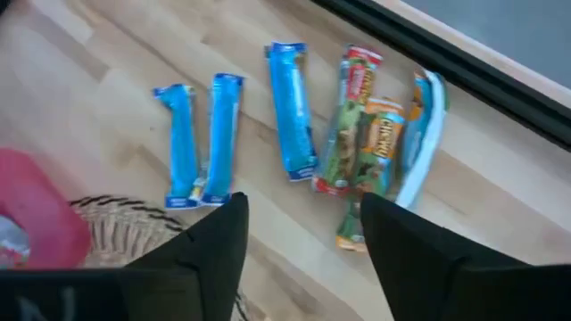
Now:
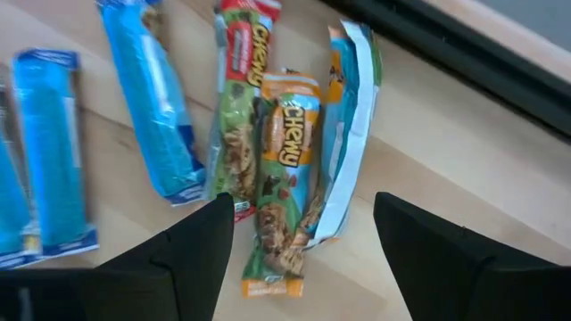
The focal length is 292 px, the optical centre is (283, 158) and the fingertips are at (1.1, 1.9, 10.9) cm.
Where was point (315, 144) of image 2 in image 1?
[397, 146]
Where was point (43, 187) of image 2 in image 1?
[215, 156]
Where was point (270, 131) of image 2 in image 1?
[369, 133]
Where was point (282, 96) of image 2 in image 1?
[379, 113]
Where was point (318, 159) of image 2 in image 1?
[398, 157]
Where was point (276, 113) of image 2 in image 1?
[374, 122]
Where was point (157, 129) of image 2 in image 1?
[293, 126]
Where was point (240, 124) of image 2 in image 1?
[351, 126]
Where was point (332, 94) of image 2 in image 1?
[412, 115]
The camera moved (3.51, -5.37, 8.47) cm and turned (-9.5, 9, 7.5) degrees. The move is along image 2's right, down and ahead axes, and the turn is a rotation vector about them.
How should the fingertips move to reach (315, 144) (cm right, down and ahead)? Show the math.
In image 1: (397, 146)
Lens distortion: small
Corrected for the turn = (397, 146) rotated by (9.5, -9, -7.5) degrees = (343, 87)
Shift in y = 87 - 144 = -57 px
Pixels from centre = 87 - 158 = -71 px
Depth = (focal length × move down - pixels from centre × move ahead) / shift = (292 × (-5.37) - (-71) × 8.47) / (-57) = (-1568.04 - (-601.37)) / (-57) = -966.67 / (-57) = 17.0 cm
Right of the camera = (x - centre x) × depth / focal length = (315 - 283) × 17.0 / 292 = 1.9 cm
Down from the camera = (y - centre y) × depth / focal length = (144 - 158) × 17.0 / 292 = -0.8 cm
Offset = (right, down, depth) - fingertips = (1.9, -0.8, 17.0) - (1.1, 1.9, 10.9) = (0.8, -2.7, 6.1) cm
Would closing now pinch that exact spot? no
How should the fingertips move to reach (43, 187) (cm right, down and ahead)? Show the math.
In image 1: (215, 156)
Lens distortion: small
Corrected for the turn = (215, 156) rotated by (9.5, -9, -7.5) degrees = (160, 118)
Shift in x = 160 - 43 = 117 px
Pixels from centre = 160 - 283 = -123 px
Depth = (focal length × move right - pixels from centre × move ahead) / shift = (292 × 3.51 - (-123) × 8.47) / 117 = (1024.92 - (-1041.81)) / 117 = 2066.73 / 117 = 17.7 cm
Right of the camera ≈ -14.8 cm
Down from the camera ≈ 1.8 cm
Offset = (right, down, depth) - fingertips = (-14.8, 1.8, 17.7) - (1.1, 1.9, 10.9) = (-15.9, -0.1, 6.8) cm
Would closing now pinch that exact spot? no
